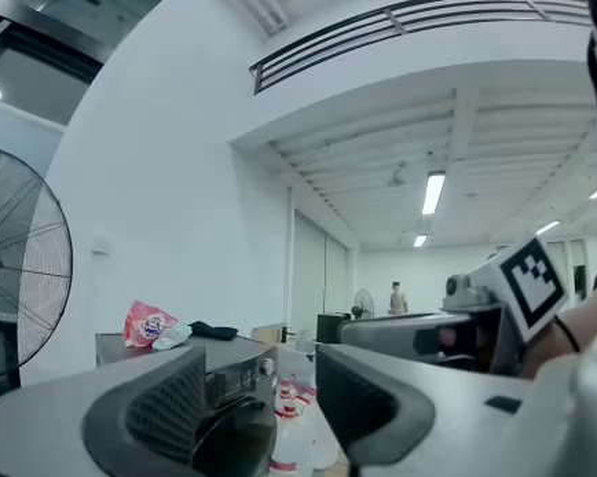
(1) Check whether the distance from the camera to pixel <286, 246> is below 6.6 meters.
Solution: Yes
(2) What is the distance between the camera and pixel <453, 233>, in m?
Solution: Around 4.53 meters
(3) Please estimate how far pixel <453, 233> lies from pixel <92, 279>. I need it in m.
Solution: Around 6.10 meters
(4) Judging from the image, how far is pixel <285, 183> from pixel <285, 241>, in m?
Solution: Around 0.82 meters
(5) I'd like the distance from the camera to pixel <92, 279>. I need it in m.
Solution: Around 0.74 meters
(6) Give me the range from the camera to pixel <285, 241>. I need it in m.
Solution: Around 2.69 meters
(7) What's the distance from my viewpoint to pixel <411, 125>, in m?
Solution: Around 1.91 meters
